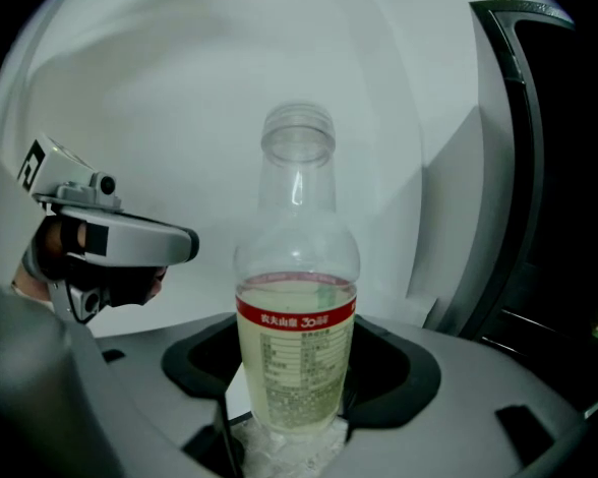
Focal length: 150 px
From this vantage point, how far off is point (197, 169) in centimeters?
21.6
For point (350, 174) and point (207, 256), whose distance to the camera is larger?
point (350, 174)
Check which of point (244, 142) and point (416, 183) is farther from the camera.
point (416, 183)
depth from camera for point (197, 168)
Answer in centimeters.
21.5
